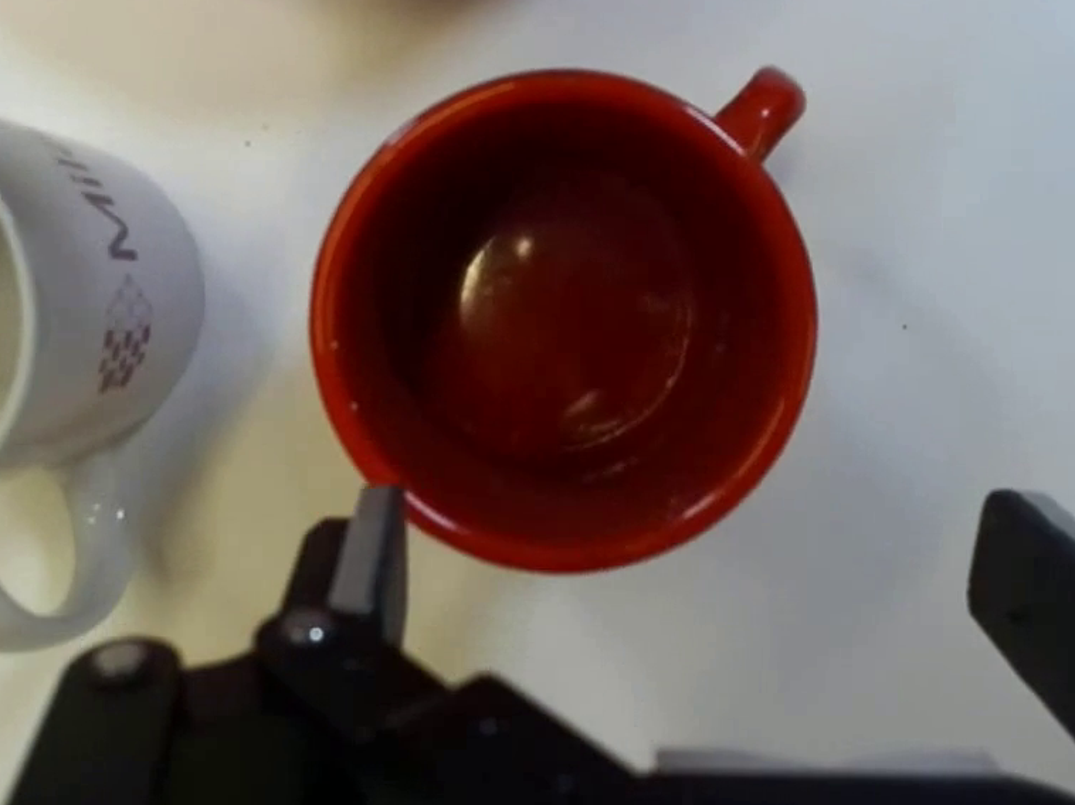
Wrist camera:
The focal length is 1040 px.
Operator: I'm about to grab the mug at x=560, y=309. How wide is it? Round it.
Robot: around 0.09 metres
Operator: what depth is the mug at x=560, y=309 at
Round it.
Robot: around 0.27 metres
